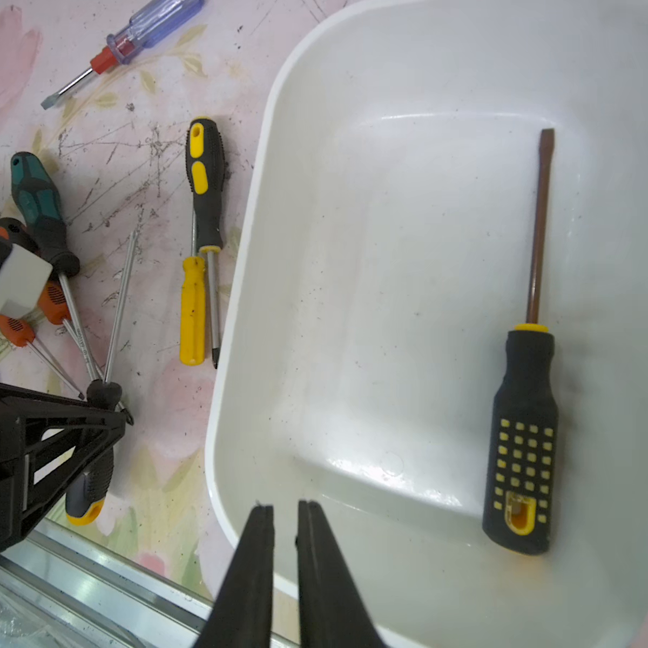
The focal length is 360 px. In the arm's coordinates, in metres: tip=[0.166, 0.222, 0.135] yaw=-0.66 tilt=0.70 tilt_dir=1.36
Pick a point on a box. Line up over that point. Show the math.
Box: at (395, 324)
Spot straight below the gripper: (357, 444)
Offset right in the picture ≈ 0.024 m
Offset up in the picture ≈ 0.064 m
Picture right, in the arm's axes = (cos(yaw), sin(yaw)) = (cos(-0.66), sin(-0.66)) = (0.790, -0.613)
Picture up, in the arm's axes = (-sin(yaw), cos(yaw)) = (0.613, 0.790)
Move = offset right × picture right + offset up × picture up = 0.024 × (0.790, -0.613) + 0.064 × (0.613, 0.790) = (0.058, 0.036) m
Target = tip + move = (0.166, 0.222) + (0.058, 0.036) = (0.224, 0.258) m
Distance to move = √(0.058² + 0.036²) = 0.068 m
Lined up before the move (within 0.02 m)? 0.068 ≥ 0.02, so no
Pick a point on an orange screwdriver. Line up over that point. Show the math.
Orange screwdriver: at (14, 330)
Spot straight below the gripper: (357, 444)
Offset right in the picture ≈ -0.277 m
Offset up in the picture ≈ 0.070 m
Picture right, in the arm's axes = (cos(yaw), sin(yaw)) = (cos(-0.66), sin(-0.66)) = (0.790, -0.613)
Picture up, in the arm's axes = (-sin(yaw), cos(yaw)) = (0.613, 0.790)
Move = offset right × picture right + offset up × picture up = -0.277 × (0.790, -0.613) + 0.070 × (0.613, 0.790) = (-0.176, 0.225) m
Target = tip + move = (0.166, 0.222) + (-0.176, 0.225) = (-0.010, 0.447) m
Distance to move = √((-0.176)² + 0.225²) = 0.286 m
Lined up before the move (within 0.02 m)? 0.286 ≥ 0.02, so no
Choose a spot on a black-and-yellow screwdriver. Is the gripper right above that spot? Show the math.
Black-and-yellow screwdriver: at (206, 190)
Spot straight below the gripper: (357, 444)
Offset right in the picture ≈ -0.091 m
Offset up in the picture ≈ 0.151 m
Picture right, in the arm's axes = (cos(yaw), sin(yaw)) = (cos(-0.66), sin(-0.66)) = (0.790, -0.613)
Picture up, in the arm's axes = (-sin(yaw), cos(yaw)) = (0.613, 0.790)
Move = offset right × picture right + offset up × picture up = -0.091 × (0.790, -0.613) + 0.151 × (0.613, 0.790) = (0.021, 0.175) m
Target = tip + move = (0.166, 0.222) + (0.021, 0.175) = (0.187, 0.397) m
Distance to move = √(0.021² + 0.175²) = 0.176 m
Lined up (within 0.02 m)? 0.176 ≥ 0.02, so no
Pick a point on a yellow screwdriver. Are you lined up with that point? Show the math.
Yellow screwdriver: at (193, 314)
Spot straight below the gripper: (357, 444)
Offset right in the picture ≈ -0.103 m
Offset up in the picture ≈ 0.074 m
Picture right, in the arm's axes = (cos(yaw), sin(yaw)) = (cos(-0.66), sin(-0.66)) = (0.790, -0.613)
Picture up, in the arm's axes = (-sin(yaw), cos(yaw)) = (0.613, 0.790)
Move = offset right × picture right + offset up × picture up = -0.103 × (0.790, -0.613) + 0.074 × (0.613, 0.790) = (-0.036, 0.122) m
Target = tip + move = (0.166, 0.222) + (-0.036, 0.122) = (0.130, 0.344) m
Distance to move = √((-0.036)² + 0.122²) = 0.127 m
Lined up (within 0.02 m)? 0.127 ≥ 0.02, so no
